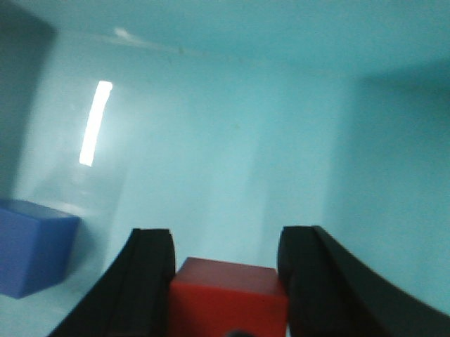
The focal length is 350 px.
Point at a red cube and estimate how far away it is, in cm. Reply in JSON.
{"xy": [229, 298], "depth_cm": 8.6}
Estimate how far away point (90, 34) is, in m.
0.21
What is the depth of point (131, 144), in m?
0.20
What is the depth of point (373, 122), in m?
0.19
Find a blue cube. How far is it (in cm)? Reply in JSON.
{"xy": [31, 249], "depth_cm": 15.7}
